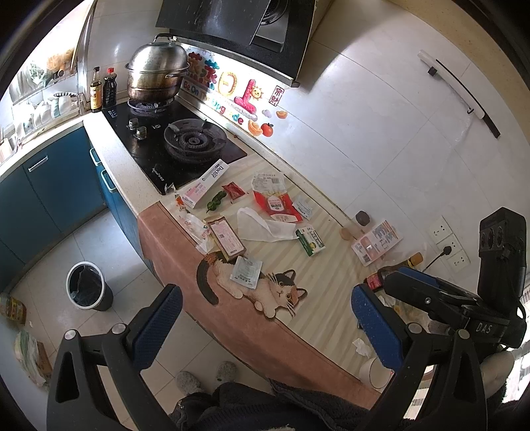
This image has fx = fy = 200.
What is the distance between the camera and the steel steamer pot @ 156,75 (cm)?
54.6 centimetres.
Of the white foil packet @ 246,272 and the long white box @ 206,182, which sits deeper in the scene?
The long white box is further away.
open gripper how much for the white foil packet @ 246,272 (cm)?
7.8 centimetres wide.
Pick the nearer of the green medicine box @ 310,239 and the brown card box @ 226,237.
the brown card box
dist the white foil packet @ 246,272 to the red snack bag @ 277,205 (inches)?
Around 11.7 inches.
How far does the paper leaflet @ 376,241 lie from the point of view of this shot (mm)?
The camera is 715 millimetres from the paper leaflet @ 376,241.
